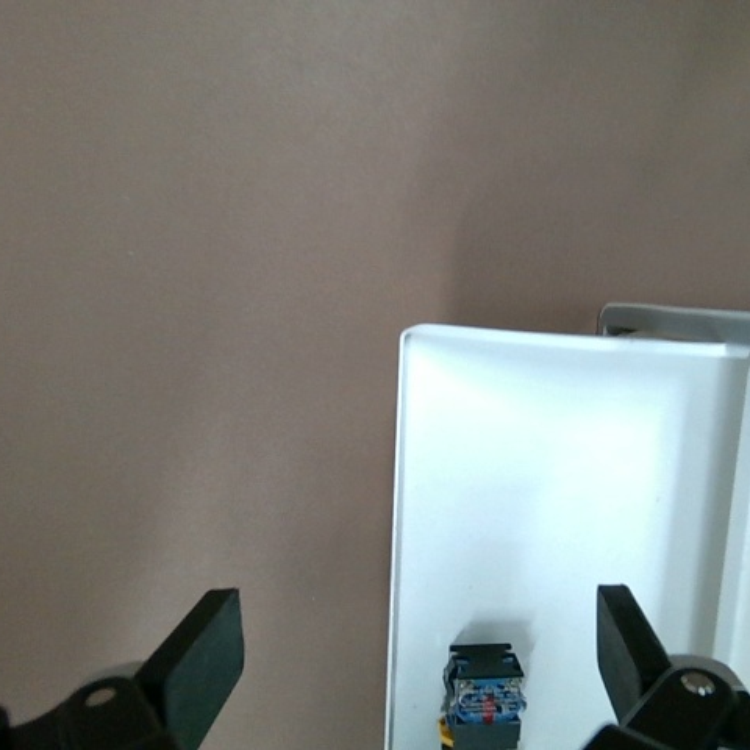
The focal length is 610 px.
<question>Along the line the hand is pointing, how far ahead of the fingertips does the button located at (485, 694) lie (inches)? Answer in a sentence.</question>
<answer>The along-axis distance from the fingertips to the button located at (485, 694) works out to 4.2 in.</answer>
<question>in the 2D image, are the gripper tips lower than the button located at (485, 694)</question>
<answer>No.</answer>
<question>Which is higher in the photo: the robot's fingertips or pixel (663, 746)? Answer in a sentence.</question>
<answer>In the photo, the robot's fingertips appear higher than pixel (663, 746).</answer>
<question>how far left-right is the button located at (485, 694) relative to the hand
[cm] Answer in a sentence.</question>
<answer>The lateral move that lines the hand up with the button located at (485, 694) is 2.4 cm to the right.</answer>
